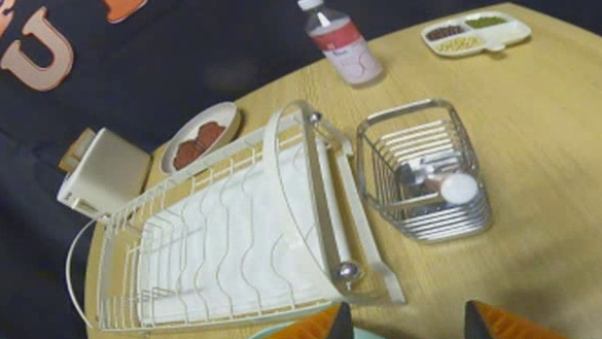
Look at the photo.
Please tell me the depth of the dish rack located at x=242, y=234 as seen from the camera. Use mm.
409mm.
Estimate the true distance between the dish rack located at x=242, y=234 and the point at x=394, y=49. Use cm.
39.2cm.
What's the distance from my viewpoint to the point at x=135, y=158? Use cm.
71.1cm.
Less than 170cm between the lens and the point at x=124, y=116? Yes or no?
Yes.
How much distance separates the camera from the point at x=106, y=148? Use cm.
64.4cm.
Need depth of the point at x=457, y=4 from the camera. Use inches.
21.3in.
